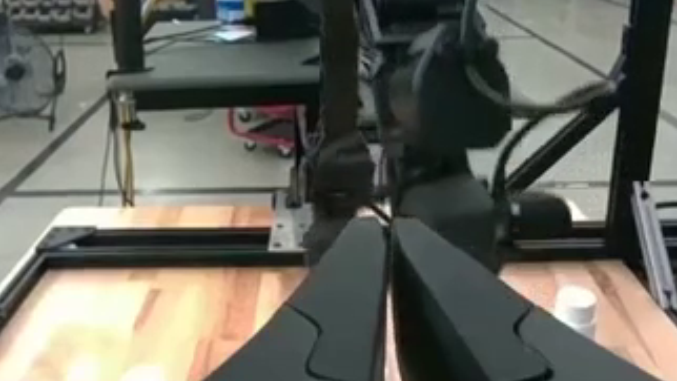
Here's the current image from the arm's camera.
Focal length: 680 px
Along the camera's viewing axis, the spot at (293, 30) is 1.358 m out.
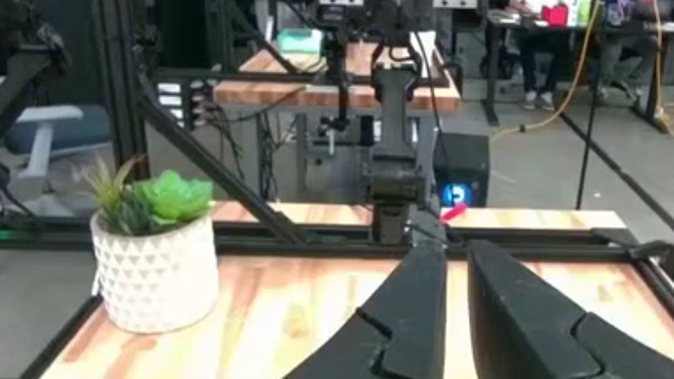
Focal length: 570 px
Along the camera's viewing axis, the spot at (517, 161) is 3.367 m out.
